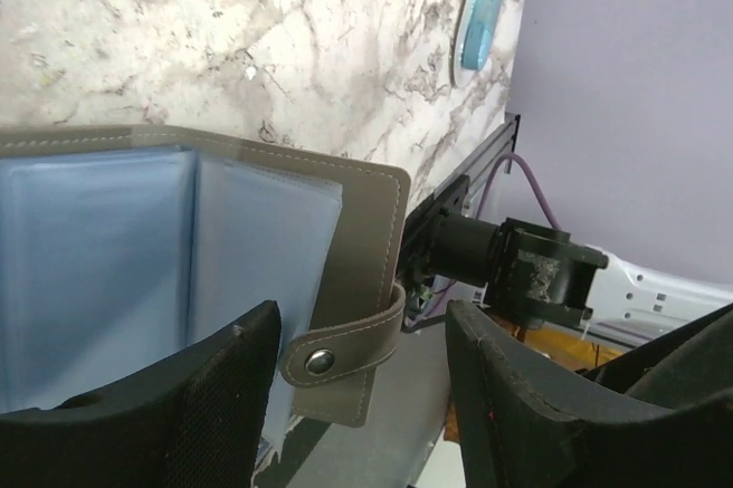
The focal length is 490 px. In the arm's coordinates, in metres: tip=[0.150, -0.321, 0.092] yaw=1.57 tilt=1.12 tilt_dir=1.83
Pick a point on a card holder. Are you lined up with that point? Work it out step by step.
Card holder: at (359, 303)
Spot straight below the gripper: (362, 310)
Gap right in the picture ≈ 0.003 m
Gap up in the picture ≈ -0.001 m
Picture right, in the arm's axes = (cos(yaw), sin(yaw)) = (cos(1.57), sin(1.57)) = (0.001, 1.000)
Picture up, in the arm's axes = (-sin(yaw), cos(yaw)) = (-1.000, 0.001)
Move = gap right × picture right + gap up × picture up = 0.003 × (0.001, 1.000) + (-0.001) × (-1.000, 0.001) = (0.001, 0.003) m
New position = tip + move = (0.150, -0.321) + (0.001, 0.003) = (0.151, -0.318) m
Distance to move = √(0.001² + 0.003²) = 0.003 m
Lined up (within 0.02 m)? 0.003 < 0.02, so yes
